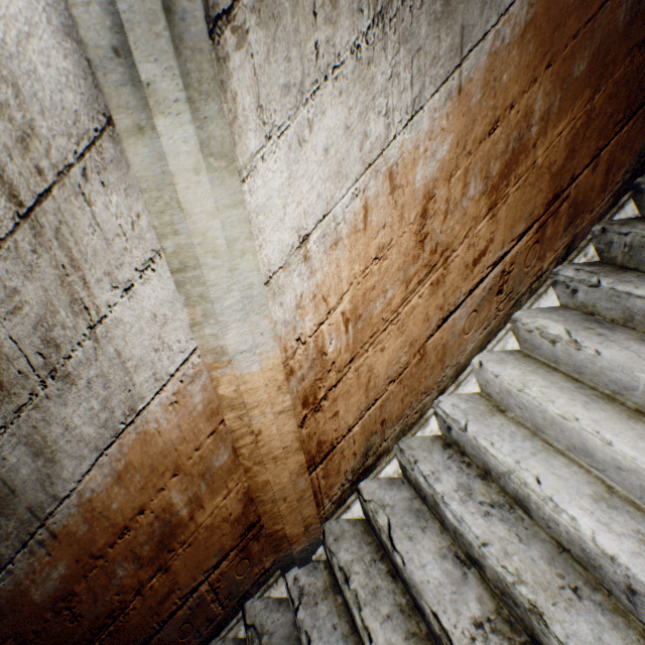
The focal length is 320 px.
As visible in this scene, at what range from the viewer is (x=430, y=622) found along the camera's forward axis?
1.26m

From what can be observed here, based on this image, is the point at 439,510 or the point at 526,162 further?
the point at 439,510

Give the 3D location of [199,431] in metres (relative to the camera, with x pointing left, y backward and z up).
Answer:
(0.47, -1.23, -0.42)

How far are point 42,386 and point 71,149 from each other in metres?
0.67

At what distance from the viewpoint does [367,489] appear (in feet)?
5.60

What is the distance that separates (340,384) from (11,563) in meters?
1.33

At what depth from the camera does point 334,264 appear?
1.18m

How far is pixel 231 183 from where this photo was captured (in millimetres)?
914

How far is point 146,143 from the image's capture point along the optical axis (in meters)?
0.80

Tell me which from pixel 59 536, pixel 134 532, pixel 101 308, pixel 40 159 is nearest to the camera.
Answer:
pixel 40 159

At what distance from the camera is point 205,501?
137 cm

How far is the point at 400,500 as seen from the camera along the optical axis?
1.62 meters

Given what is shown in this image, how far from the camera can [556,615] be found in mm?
1042

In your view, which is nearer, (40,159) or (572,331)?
(40,159)

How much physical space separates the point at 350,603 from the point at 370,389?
960 millimetres

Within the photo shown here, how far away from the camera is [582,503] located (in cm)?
116

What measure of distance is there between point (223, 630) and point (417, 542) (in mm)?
1242

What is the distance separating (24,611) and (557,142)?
2843 mm

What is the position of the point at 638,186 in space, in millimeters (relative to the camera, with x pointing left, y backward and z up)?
(-1625, -1658, 697)

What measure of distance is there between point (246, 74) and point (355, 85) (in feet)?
1.09

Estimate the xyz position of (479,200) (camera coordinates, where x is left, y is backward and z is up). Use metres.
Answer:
(-0.65, -1.33, 0.51)

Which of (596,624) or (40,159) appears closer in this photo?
(40,159)

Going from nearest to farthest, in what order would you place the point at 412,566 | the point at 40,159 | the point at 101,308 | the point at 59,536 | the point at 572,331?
1. the point at 40,159
2. the point at 101,308
3. the point at 59,536
4. the point at 412,566
5. the point at 572,331
